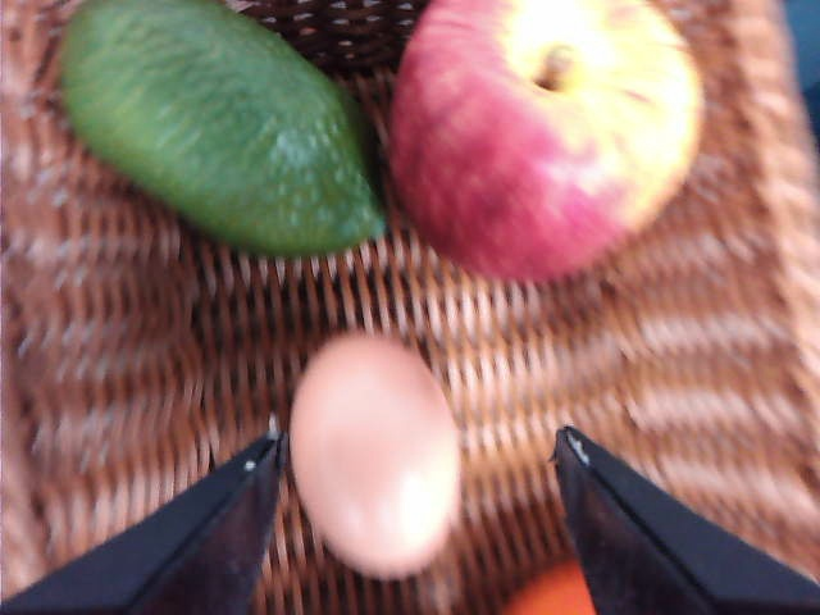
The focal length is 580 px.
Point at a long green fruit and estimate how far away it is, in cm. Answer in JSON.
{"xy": [210, 121], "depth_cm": 12.8}
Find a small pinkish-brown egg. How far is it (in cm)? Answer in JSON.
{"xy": [374, 450], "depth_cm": 14.2}
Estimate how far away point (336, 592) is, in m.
0.178
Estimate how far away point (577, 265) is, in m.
0.142
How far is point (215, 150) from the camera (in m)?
0.130
